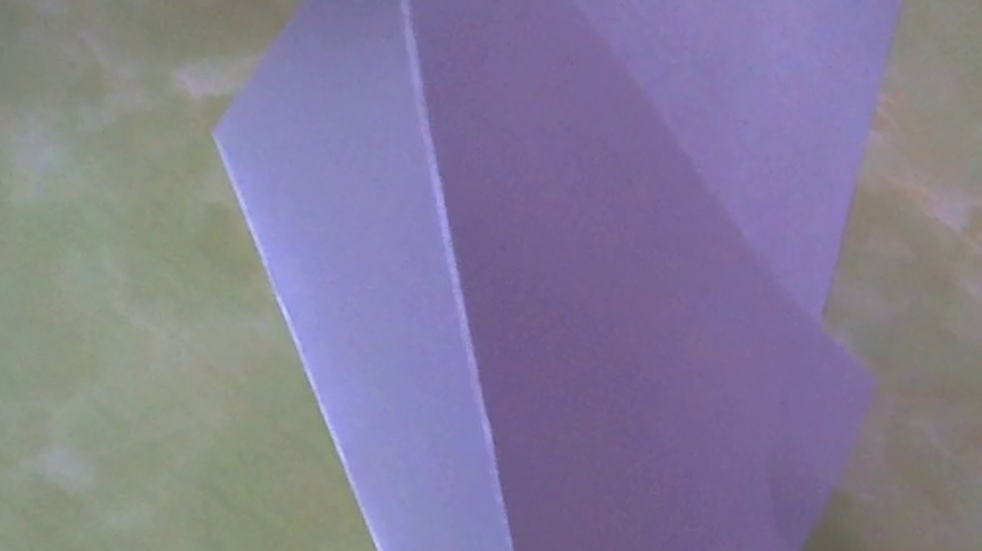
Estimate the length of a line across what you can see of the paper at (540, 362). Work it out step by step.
True span ≈ 7.3 cm
Endpoints: (342, 457), (765, 256)
Apparent span = √((765 − 342)² + (457 − 256)²) = 468 px
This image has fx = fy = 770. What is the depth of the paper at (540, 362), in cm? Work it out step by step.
Depth = focal length × true span / apparent span = 770 × 7.3 / 468 = 12.0 cm
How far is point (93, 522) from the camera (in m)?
0.10
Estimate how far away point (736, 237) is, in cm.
12.7
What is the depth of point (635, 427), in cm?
11.2
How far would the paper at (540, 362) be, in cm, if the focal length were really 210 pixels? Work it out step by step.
Depth = focal length × true span / apparent span = 210 × 7.3 / 468 = 3.3 cm
